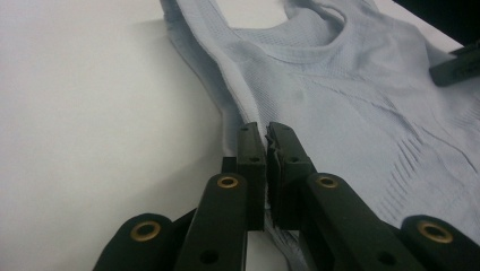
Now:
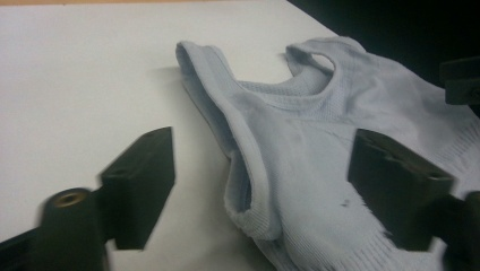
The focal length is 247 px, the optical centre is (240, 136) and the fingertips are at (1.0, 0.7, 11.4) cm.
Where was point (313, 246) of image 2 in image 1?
[325, 163]
